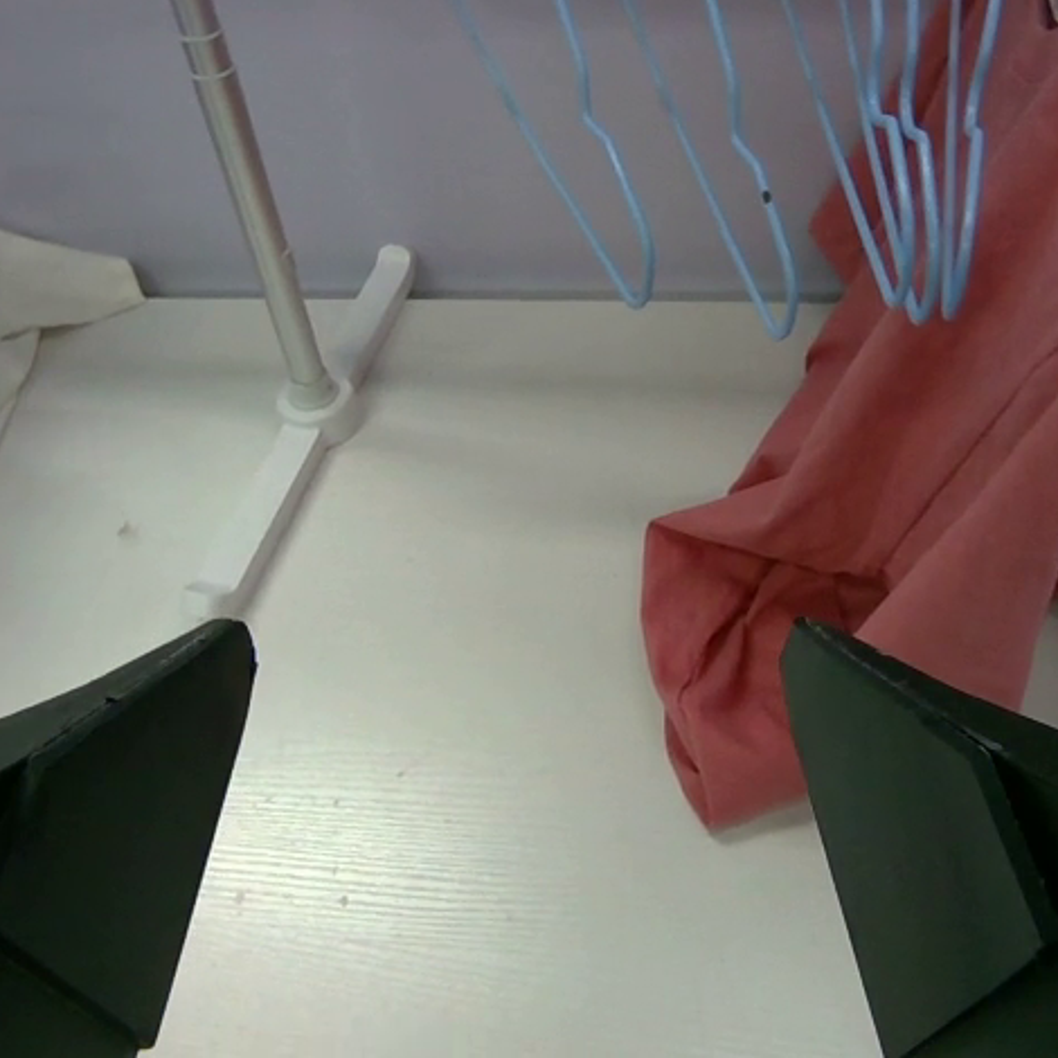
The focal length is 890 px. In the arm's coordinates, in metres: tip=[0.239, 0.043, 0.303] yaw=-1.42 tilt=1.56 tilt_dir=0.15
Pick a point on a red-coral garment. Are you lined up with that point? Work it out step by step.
Red-coral garment: pixel (942, 482)
Going straight down, the gripper lands at: (590, 1019)
Error right in the image ≈ 0.157 m
Error up in the image ≈ 0.161 m
Image right, in the arm's axes = (cos(yaw), sin(yaw)) = (cos(-1.42), sin(-1.42)) = (0.150, -0.989)
Image up, in the arm's axes = (-sin(yaw), cos(yaw)) = (0.989, 0.150)
Move = error right * image right + error up * image up = 0.157 * (0.150, -0.989) + 0.161 * (0.989, 0.150) = (0.183, -0.131) m
Goal = tip + move = (0.239, 0.043) + (0.183, -0.131) = (0.422, -0.088) m
Distance to move = sqrt(0.183^2 + (-0.131)^2) = 0.225 m
Lined up (within 0.02 m)? 0.225 >= 0.02, so no
